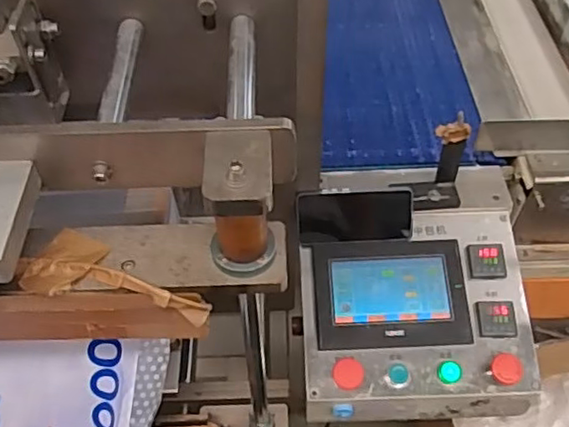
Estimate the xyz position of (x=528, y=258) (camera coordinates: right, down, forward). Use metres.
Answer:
(0.405, 0.074, 0.996)

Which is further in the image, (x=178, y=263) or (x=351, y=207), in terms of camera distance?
(x=351, y=207)

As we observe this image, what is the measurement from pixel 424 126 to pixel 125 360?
2.010 feet

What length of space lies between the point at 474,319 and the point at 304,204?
2.299 ft

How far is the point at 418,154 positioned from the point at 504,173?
13.7 cm

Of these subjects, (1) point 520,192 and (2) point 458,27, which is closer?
(1) point 520,192

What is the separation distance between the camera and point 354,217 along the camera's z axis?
1477 millimetres

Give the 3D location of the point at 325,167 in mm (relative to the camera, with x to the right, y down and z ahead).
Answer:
(63, -71, 931)

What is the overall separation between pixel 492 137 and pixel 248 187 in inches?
24.84

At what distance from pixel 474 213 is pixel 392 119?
0.228 m

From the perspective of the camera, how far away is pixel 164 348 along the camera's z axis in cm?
68.4

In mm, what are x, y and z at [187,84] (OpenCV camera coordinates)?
(-106, -141, 661)

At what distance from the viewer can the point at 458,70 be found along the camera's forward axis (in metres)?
1.081

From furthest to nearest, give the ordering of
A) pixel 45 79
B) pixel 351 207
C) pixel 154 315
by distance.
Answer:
pixel 351 207 > pixel 45 79 > pixel 154 315

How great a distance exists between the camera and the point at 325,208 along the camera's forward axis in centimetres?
147.3

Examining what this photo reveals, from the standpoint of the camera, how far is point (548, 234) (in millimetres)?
976

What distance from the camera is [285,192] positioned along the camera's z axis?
82.0cm

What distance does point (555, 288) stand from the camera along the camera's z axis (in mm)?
1059

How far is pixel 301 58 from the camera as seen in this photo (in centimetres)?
65.2

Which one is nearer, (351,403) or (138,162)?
(138,162)

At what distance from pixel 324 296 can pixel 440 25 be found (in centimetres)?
65.3

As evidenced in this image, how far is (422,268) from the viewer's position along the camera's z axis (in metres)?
0.835

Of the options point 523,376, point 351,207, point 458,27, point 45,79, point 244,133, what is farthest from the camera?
point 351,207
